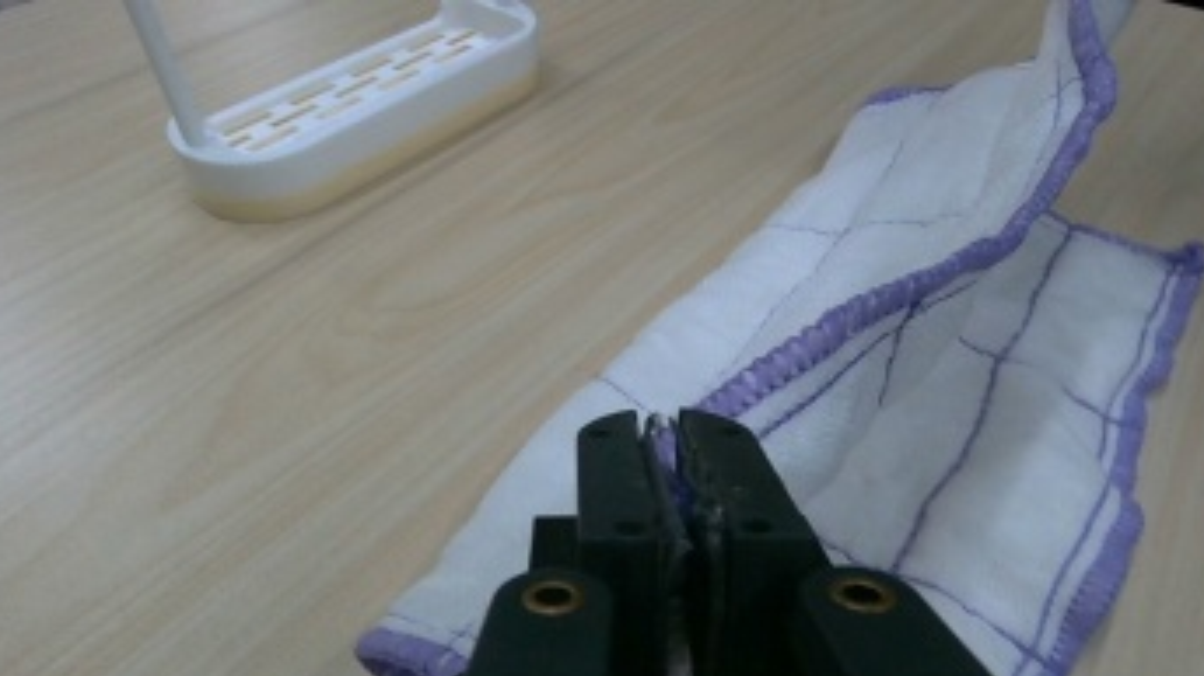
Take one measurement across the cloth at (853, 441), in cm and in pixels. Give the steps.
Actual size: about 14.5 cm
Endpoints: (702, 288), (1073, 664)
Size in pixels = sqrt((1073 - 702)^2 + (664 - 288)^2) = 528 px
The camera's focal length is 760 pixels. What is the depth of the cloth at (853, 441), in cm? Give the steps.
Distance = focal length * actual size / size in pixels = 760 * 14.5 / 528 = 20.9 cm
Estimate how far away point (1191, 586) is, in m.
0.186
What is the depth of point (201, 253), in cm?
26.8
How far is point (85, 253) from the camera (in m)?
0.268
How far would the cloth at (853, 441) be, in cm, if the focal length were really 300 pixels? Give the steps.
Distance = focal length * actual size / size in pixels = 300 * 14.5 / 528 = 8.2 cm
